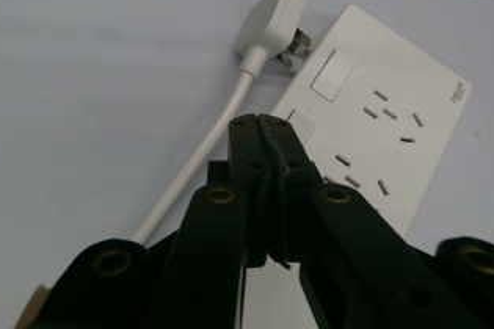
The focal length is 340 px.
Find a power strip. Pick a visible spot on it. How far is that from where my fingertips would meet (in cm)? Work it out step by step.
Where the fingertips would meet: at (264, 147), depth ≈ 11.2 cm
Power strip: at (380, 118), depth ≈ 17.4 cm
Ahead = object depth - fingertip depth = 17.4 - 11.2 = 6.2 cm
Right of the fingertips ≈ 6.5 cm
Down from the fingertips ≈ -1.4 cm
Distance = √(ahead² + right² + down²) = √(6.2² + 6.5² + (-1.4)²) = 9.1 cm
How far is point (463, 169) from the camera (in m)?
0.20
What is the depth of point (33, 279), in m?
0.15
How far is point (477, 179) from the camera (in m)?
0.20
